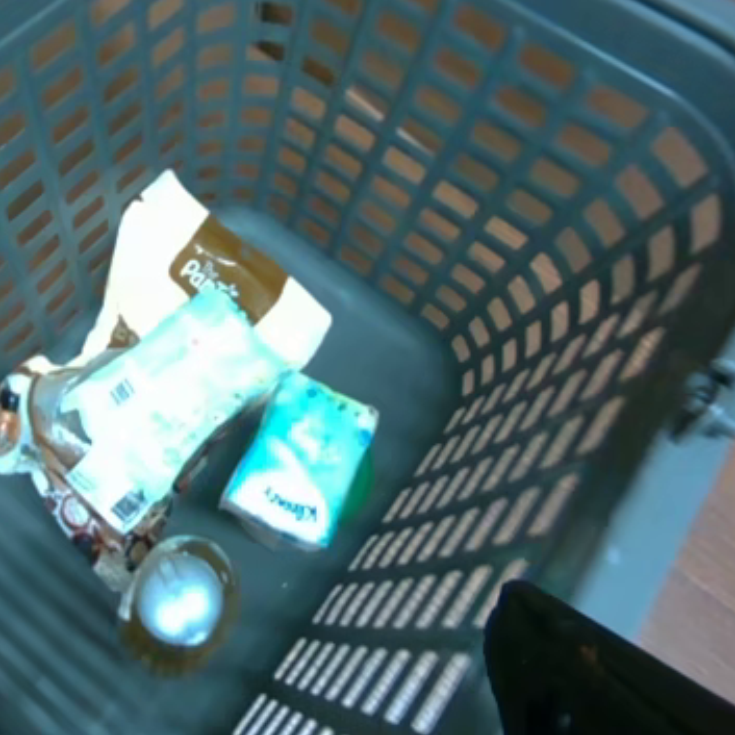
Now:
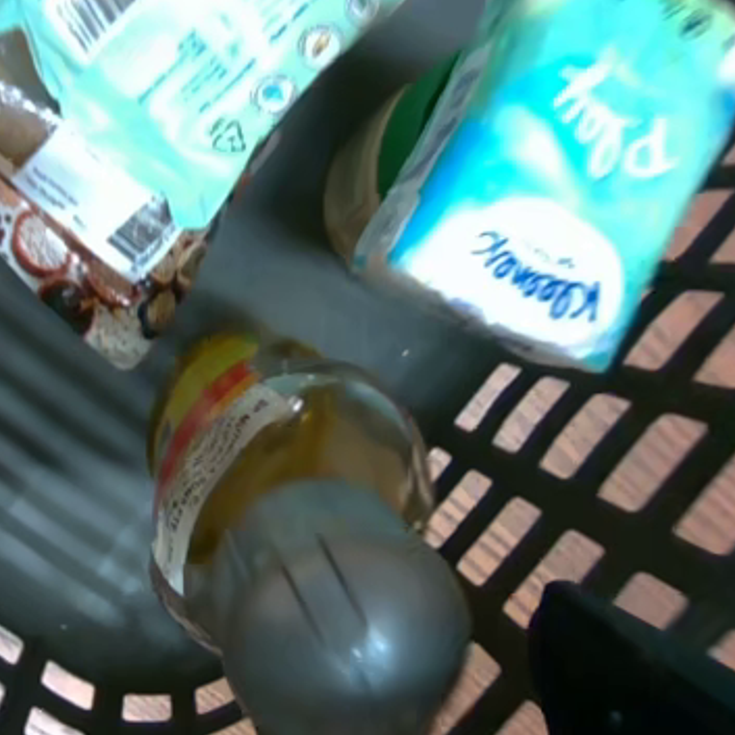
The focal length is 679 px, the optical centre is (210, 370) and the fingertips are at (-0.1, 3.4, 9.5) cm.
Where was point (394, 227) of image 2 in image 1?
[228, 487]
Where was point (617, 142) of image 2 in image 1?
[317, 450]
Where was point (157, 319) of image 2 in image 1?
[135, 558]
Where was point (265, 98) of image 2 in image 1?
[190, 439]
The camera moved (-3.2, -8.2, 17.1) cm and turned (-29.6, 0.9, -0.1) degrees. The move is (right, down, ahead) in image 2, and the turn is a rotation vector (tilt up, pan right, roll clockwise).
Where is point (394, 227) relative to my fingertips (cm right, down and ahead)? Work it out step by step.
In image 1: (228, 487)
Lens distortion: small
Corrected for the turn = (228, 487) rotated by (29.6, -0.9, 0.1) degrees = (218, 125)
Shift in x = 218 - 394 = -176 px
Pixels from centre = 218 - 210 = 8 px
Depth = (focal length * move right - pixels from centre * move ahead) / shift = (679 * (-3.2) - 8 * 17.1) / (-176) = (-2172.8 - 136.8) / (-176) = -2309.6 / (-176) = 13.1 cm
Right of the camera = (x - centre x) * depth / focal length = (394 - 210) * 13.1 / 679 = 3.5 cm
Down from the camera = (y - centre y) * depth / focal length = (227 - 370) * 13.1 / 679 = -2.8 cm
From the fingertips = (right, down, depth) - fingertips = (3.5, -2.8, 13.1) - (-0.1, 3.4, 9.5) = (3.6, -6.2, 3.6) cm
Would closing now pinch that exact spot? no
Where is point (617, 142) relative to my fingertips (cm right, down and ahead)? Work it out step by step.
In image 1: (317, 450)
Lens distortion: small
Corrected for the turn = (317, 450) rotated by (29.6, -0.9, 0.1) degrees = (314, 84)
Shift in x = 314 - 617 = -303 px
Pixels from centre = 314 - 210 = 104 px
Depth = (focal length * move right - pixels from centre * move ahead) / shift = (679 * (-3.2) - 104 * 17.1) / (-303) = (-2172.8 - 1778.4) / (-303) = -3951.2 / (-303) = 13.0 cm
Right of the camera = (x - centre x) * depth / focal length = (617 - 210) * 13.0 / 679 = 7.8 cm
Down from the camera = (y - centre y) * depth / focal length = (142 - 370) * 13.0 / 679 = -4.4 cm
From the fingertips = (right, down, depth) - fingertips = (7.8, -4.4, 13.0) - (-0.1, 3.4, 9.5) = (7.9, -7.8, 3.5) cm
Would closing now pinch that exact spot? no
